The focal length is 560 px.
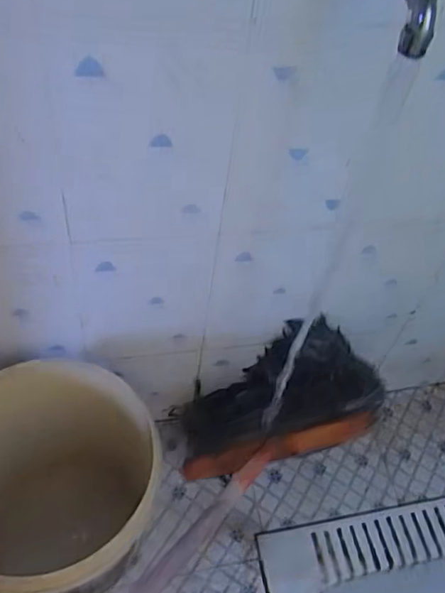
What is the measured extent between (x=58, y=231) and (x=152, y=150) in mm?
172

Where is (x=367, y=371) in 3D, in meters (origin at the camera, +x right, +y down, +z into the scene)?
(0.277, 0.142, 1.060)

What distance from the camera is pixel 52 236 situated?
74.6cm

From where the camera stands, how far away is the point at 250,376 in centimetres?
116.2

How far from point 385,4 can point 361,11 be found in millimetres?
25

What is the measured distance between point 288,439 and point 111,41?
0.67 meters

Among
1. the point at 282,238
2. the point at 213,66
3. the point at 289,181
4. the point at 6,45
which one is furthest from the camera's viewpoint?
the point at 282,238

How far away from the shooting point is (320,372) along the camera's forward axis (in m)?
1.05

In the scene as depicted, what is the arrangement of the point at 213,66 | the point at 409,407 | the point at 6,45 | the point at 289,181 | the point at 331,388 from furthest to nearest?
the point at 409,407
the point at 331,388
the point at 289,181
the point at 213,66
the point at 6,45

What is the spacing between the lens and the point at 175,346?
1035mm

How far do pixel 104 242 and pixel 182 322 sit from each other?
25.5 cm

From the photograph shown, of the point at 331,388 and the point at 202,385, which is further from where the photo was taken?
the point at 202,385

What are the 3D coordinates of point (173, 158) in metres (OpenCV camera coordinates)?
(-0.062, -0.176, 0.706)

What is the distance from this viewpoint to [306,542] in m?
1.17

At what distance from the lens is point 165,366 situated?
3.554 ft

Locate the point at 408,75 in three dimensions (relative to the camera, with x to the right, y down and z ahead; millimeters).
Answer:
(227, -270, 672)

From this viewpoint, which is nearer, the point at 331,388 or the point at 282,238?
the point at 282,238

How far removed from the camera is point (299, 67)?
24.82 inches

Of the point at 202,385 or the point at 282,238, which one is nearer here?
the point at 282,238

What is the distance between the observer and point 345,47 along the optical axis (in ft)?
2.03

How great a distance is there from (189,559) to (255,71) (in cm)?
91.1

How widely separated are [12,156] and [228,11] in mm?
297

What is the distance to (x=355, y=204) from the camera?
83.4 centimetres
